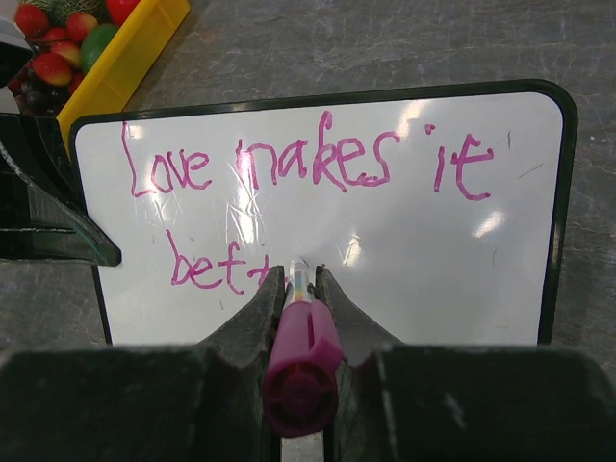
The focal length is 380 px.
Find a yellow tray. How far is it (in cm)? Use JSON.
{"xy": [110, 84], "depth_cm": 45.2}
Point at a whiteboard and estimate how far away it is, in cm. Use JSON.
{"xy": [422, 192], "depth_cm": 19.0}
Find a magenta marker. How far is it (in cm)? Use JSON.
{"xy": [300, 389], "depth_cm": 7.1}
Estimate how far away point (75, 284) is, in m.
0.40
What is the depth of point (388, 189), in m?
0.20
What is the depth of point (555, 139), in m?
0.17
